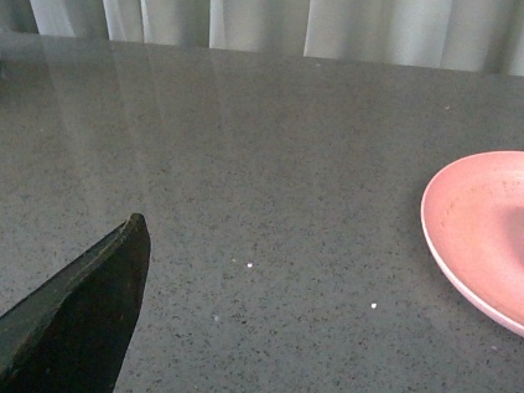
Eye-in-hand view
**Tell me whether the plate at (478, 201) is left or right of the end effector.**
Right.

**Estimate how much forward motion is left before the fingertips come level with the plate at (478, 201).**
11.7 in.

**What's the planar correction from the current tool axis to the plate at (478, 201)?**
Right 6.5 in / down 8.8 in.

